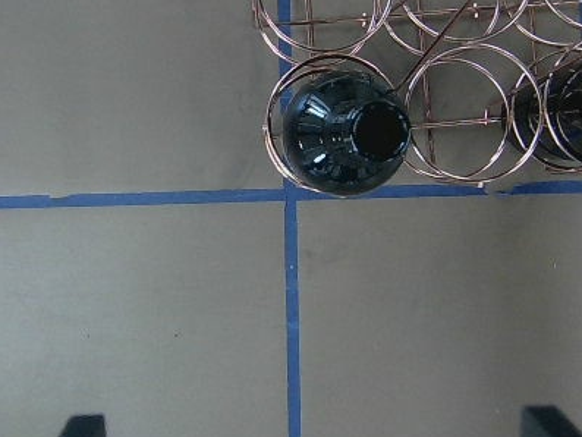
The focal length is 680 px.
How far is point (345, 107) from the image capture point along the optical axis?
34.1cm

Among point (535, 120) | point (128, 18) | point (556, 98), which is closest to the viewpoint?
point (556, 98)

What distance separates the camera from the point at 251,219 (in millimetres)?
536

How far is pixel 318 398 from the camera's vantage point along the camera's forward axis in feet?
1.801

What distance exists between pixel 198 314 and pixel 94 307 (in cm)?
8.3

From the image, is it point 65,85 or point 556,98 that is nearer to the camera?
point 556,98

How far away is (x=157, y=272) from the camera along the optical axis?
1.760 ft

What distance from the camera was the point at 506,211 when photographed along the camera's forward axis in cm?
54.3

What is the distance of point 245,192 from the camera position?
1.753ft

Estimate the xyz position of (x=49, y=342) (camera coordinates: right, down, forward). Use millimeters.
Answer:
(-192, 98, 537)

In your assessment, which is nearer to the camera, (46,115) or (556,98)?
(556,98)

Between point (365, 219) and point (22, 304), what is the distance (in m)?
0.280

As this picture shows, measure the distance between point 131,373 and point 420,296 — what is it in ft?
0.775

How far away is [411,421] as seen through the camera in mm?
553

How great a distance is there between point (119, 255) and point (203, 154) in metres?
0.104

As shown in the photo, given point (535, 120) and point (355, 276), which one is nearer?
point (535, 120)

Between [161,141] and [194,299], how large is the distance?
12.8 centimetres

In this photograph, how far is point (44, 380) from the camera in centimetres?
54.0

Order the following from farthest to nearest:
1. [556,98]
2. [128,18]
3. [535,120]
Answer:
[128,18] → [535,120] → [556,98]

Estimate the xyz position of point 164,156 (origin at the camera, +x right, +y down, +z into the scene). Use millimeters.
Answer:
(-100, -49, 530)

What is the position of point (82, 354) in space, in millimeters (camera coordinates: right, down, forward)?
(-165, 107, 539)

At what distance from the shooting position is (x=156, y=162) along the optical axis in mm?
530

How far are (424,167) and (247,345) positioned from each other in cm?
19.8
